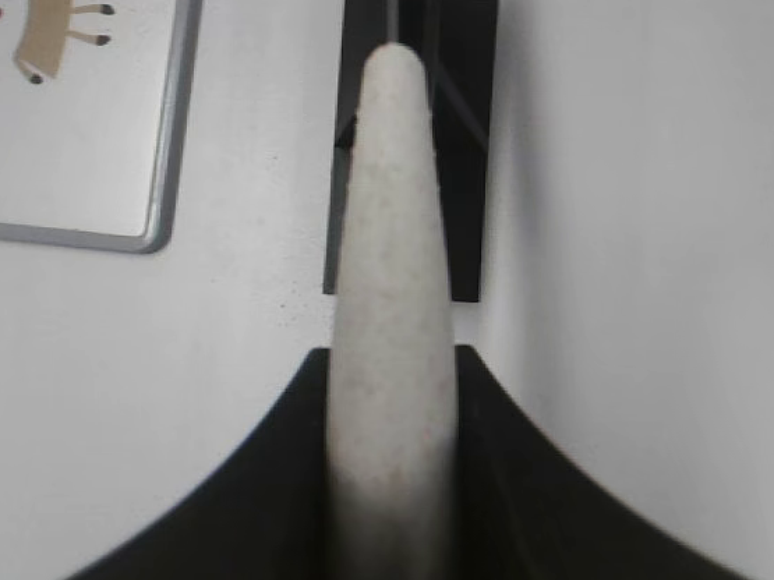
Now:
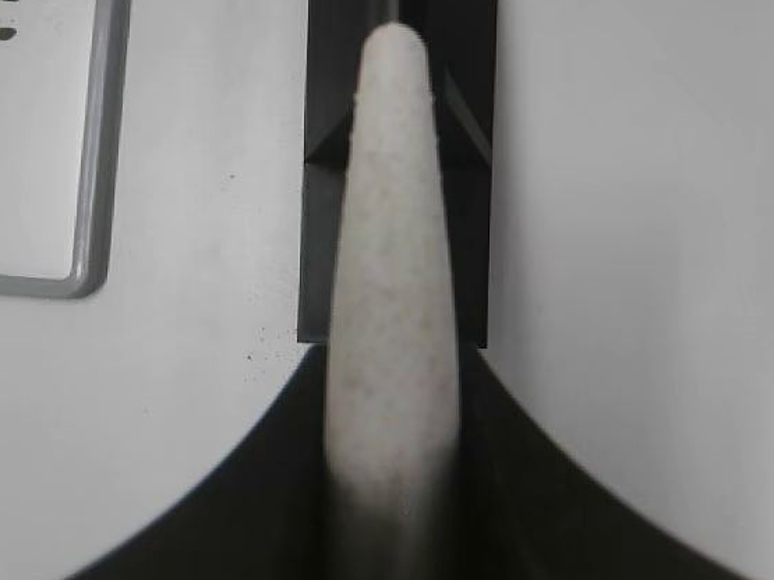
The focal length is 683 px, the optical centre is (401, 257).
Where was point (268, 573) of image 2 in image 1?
on the gripper
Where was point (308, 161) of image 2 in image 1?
[337, 145]
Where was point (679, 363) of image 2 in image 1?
[645, 324]
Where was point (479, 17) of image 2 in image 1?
[481, 32]
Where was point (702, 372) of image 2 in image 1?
[664, 333]
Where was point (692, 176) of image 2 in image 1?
[658, 166]
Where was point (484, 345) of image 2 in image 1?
[478, 302]
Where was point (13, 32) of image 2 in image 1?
[108, 39]
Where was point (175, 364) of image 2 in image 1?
[222, 309]
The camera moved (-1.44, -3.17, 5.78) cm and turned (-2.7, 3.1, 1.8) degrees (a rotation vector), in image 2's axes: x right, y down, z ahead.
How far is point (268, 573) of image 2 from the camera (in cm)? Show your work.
Same point in image 1: it moves with the camera, so can't triangulate
Estimated depth ≈ 6.0 cm
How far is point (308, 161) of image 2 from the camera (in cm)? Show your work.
Same point in image 1: (337, 145)
Lens distortion: small
With the camera's turn undone = (337, 145) rotated by (2.7, -3.1, -1.8) degrees = (295, 113)
Shift in y = 113 - 161 = -48 px
Pixels from centre = 113 - 257 = -144 px
Depth = (focal length * move down - pixels from centre * move ahead) / shift = (683 * (-3.17) - (-144) * 5.78) / (-48) = (-2165.11 - (-832.32)) / (-48) = -1332.79 / (-48) = 27.8 cm
